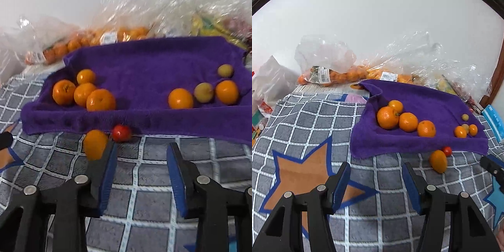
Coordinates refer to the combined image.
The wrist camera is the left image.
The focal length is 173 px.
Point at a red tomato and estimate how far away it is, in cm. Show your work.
Position in the image: (122, 132)
Edge pixels: (111, 132), (132, 136)
Apparent size = √((132 − 111)² + (136 − 132)²) = 21 px
True size ≈ 2.5 cm
Distance from the camera = focal length × true size / apparent size = 173 × 2.5 / 21 = 20.6 cm
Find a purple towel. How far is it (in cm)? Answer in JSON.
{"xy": [155, 64], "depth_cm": 32.7}
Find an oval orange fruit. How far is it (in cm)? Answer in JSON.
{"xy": [95, 144], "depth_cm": 19.1}
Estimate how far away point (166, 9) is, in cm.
36.5
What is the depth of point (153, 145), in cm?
20.3
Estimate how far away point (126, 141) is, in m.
0.211
